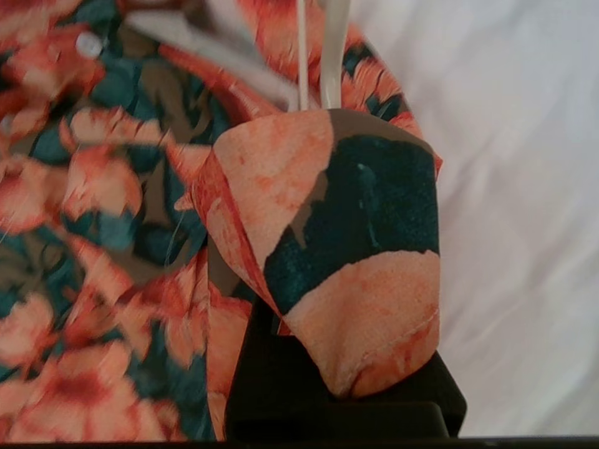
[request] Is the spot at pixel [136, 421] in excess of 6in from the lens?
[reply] Yep.
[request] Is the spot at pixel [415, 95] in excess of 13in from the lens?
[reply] Nope.
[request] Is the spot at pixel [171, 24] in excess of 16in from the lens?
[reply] Nope.
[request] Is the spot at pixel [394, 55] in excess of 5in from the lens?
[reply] Yep.
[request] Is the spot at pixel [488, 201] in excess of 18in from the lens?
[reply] Nope.
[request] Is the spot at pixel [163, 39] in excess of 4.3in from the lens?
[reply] Yep.
